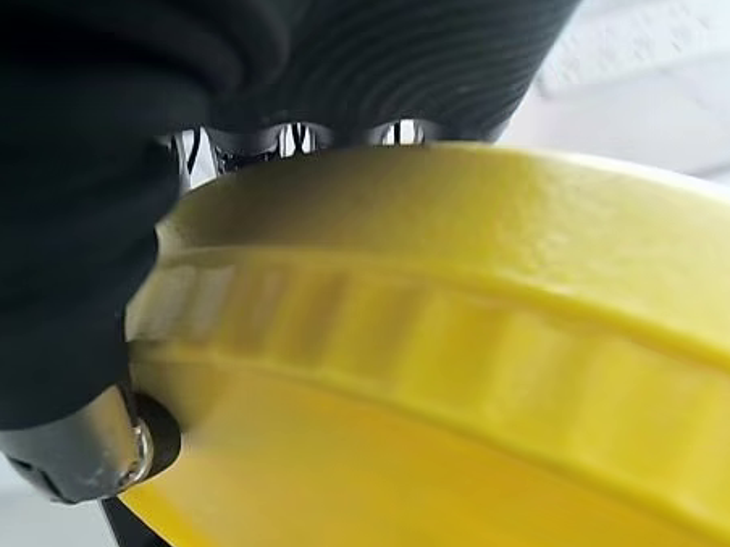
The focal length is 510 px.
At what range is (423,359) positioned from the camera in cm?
6.5

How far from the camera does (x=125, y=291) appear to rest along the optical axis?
0.07m

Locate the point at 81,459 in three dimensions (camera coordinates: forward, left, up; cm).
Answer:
(7.7, 4.7, -3.1)

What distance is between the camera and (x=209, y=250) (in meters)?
0.08

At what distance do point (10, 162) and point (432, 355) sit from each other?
0.166ft

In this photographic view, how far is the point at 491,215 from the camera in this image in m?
0.07

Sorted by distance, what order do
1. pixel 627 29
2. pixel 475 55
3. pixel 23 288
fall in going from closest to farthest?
1. pixel 23 288
2. pixel 475 55
3. pixel 627 29

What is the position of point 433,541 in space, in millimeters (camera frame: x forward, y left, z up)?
(99, -14, -54)

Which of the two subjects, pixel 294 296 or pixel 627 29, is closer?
pixel 294 296

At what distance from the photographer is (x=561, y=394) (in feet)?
0.20

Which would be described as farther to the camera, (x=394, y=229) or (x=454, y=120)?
(x=454, y=120)

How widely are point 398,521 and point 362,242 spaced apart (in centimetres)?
5.9

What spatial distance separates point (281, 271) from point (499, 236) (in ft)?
0.10

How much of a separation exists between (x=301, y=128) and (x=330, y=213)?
3.0 centimetres

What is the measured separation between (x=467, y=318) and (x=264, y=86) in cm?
4.0

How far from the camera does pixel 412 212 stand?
71mm

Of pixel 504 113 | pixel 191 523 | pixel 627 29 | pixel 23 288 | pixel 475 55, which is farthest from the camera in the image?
pixel 627 29

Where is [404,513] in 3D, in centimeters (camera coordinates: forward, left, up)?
(9.2, -0.8, -4.5)

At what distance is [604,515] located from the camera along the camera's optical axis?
0.06 m

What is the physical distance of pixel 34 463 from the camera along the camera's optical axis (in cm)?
7.4

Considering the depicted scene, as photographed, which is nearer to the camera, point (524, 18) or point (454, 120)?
point (524, 18)

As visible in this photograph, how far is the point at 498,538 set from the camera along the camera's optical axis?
0.09 meters

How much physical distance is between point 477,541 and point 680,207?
0.07m
